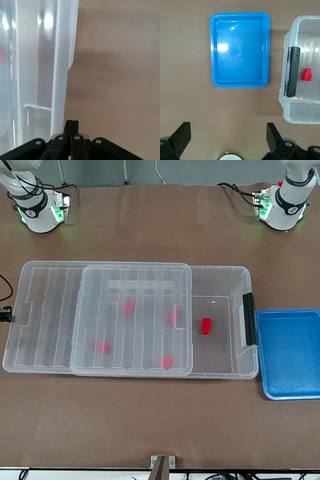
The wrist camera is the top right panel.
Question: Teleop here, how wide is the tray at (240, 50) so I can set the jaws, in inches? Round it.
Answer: 10

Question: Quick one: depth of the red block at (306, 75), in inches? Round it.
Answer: 23

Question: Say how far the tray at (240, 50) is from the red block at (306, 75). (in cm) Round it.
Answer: 32

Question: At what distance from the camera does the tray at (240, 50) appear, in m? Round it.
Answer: 0.61

